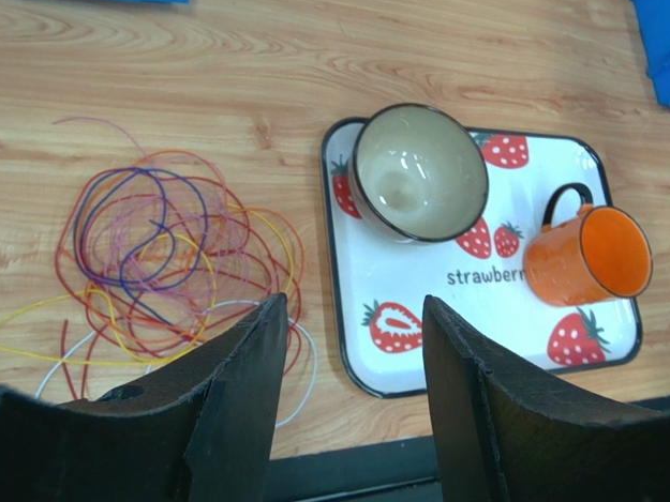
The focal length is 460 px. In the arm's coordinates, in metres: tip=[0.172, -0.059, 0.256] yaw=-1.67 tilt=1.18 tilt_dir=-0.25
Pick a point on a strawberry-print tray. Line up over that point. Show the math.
Strawberry-print tray: at (465, 271)
Where the gripper would land: (252, 351)
Offset right in the image ≈ 0.207 m
Offset up in the image ≈ 0.086 m
Image right, in the arm's axes = (cos(yaw), sin(yaw)) = (cos(-1.67), sin(-1.67)) = (-0.099, -0.995)
Image up, in the arm's axes = (-sin(yaw), cos(yaw)) = (0.995, -0.099)
Move = offset right · image right + offset up · image up = 0.207 · (-0.099, -0.995) + 0.086 · (0.995, -0.099) = (0.065, -0.214) m
Goal = tip + move = (0.172, -0.059) + (0.065, -0.214) = (0.237, -0.273) m
Length of the move = √(0.065² + (-0.214)²) = 0.224 m
Lined up to begin with (within 0.02 m)? 0.224 ≥ 0.02, so no
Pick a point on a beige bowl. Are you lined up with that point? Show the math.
Beige bowl: at (418, 167)
Where the gripper would land: (252, 351)
Offset right in the image ≈ 0.144 m
Offset up in the image ≈ 0.179 m
Image right, in the arm's axes = (cos(yaw), sin(yaw)) = (cos(-1.67), sin(-1.67)) = (-0.099, -0.995)
Image up, in the arm's axes = (-sin(yaw), cos(yaw)) = (0.995, -0.099)
Move = offset right · image right + offset up · image up = 0.144 · (-0.099, -0.995) + 0.179 · (0.995, -0.099) = (0.164, -0.161) m
Goal = tip + move = (0.172, -0.059) + (0.164, -0.161) = (0.336, -0.220) m
Length of the move = √(0.164² + (-0.161)²) = 0.230 m
Lined up (within 0.02 m)? 0.230 ≥ 0.02, so no
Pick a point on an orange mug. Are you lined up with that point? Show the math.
Orange mug: at (564, 274)
Where the gripper would land: (252, 351)
Offset right in the image ≈ 0.280 m
Offset up in the image ≈ 0.076 m
Image right, in the arm's axes = (cos(yaw), sin(yaw)) = (cos(-1.67), sin(-1.67)) = (-0.099, -0.995)
Image up, in the arm's axes = (-sin(yaw), cos(yaw)) = (0.995, -0.099)
Move = offset right · image right + offset up · image up = 0.280 · (-0.099, -0.995) + 0.076 · (0.995, -0.099) = (0.048, -0.286) m
Goal = tip + move = (0.172, -0.059) + (0.048, -0.286) = (0.220, -0.345) m
Length of the move = √(0.048² + (-0.286)²) = 0.290 m
Lined up (within 0.02 m)? 0.290 ≥ 0.02, so no
